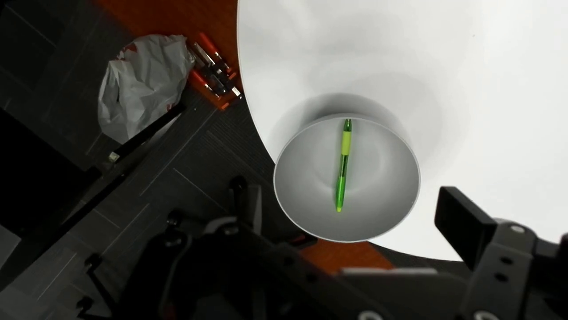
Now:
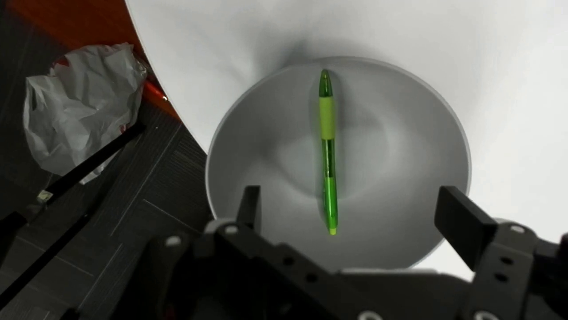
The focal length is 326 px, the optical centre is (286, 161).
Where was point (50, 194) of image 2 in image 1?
[118, 156]
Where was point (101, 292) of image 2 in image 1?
[124, 243]
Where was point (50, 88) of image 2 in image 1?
[124, 71]
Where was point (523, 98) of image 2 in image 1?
[465, 146]
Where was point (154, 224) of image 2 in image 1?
[179, 191]
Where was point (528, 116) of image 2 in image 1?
[467, 156]
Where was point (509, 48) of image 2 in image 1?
[458, 116]
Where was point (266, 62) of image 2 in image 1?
[314, 103]
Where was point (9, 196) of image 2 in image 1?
[59, 149]
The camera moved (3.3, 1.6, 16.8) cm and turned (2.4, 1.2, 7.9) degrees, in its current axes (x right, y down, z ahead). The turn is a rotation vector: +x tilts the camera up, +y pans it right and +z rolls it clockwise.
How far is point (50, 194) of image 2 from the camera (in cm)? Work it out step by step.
Match in image 1: (118, 156)
Lens distortion: small
With the camera's turn undone = (118, 156) rotated by (-2.4, -1.2, -7.9) degrees = (111, 194)
Disparity in x = 111 − 50 = 61 px
Pixels from centre = 111 − 286 = -175 px
Depth = (focal length × move right − pixels from centre × move ahead) ÷ disparity = (326 × 3.3 − (-175) × 16.8) ÷ 61 = (1075.8 − (-2940)) ÷ 61 = 4015.8 ÷ 61 = 65.8 cm
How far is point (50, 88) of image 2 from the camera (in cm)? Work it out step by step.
Match in image 1: (124, 71)
Lens distortion: small
With the camera's turn undone = (124, 71) rotated by (-2.4, -1.2, -7.9) degrees = (107, 108)
Disparity in x = 107 − 50 = 57 px
Pixels from centre = 107 − 286 = -179 px
Depth = (focal length × move right − pixels from centre × move ahead) ÷ disparity = (326 × 3.3 − (-179) × 16.8) ÷ 57 = (1075.8 − (-3007.2)) ÷ 57 = 4083 ÷ 57 = 71.6 cm
